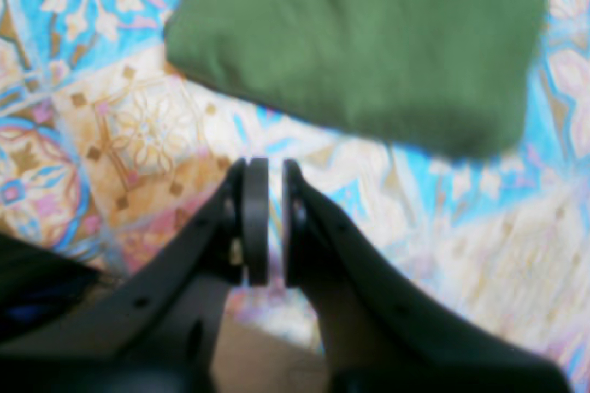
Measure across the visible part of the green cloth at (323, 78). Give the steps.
Real size: about 19.6 cm
Edge pixels: (192, 78), (525, 78)
Size in the image = 525 - 192 = 333 px
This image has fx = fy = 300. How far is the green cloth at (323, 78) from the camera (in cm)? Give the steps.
Distance from the camera = focal length * real size / size in the image = 300 * 19.6 / 333 = 17.7 cm
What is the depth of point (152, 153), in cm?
17.2
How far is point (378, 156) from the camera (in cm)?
17.7
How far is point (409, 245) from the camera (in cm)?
18.1
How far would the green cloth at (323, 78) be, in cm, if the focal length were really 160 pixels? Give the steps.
Distance from the camera = focal length * real size / size in the image = 160 * 19.6 / 333 = 9.4 cm
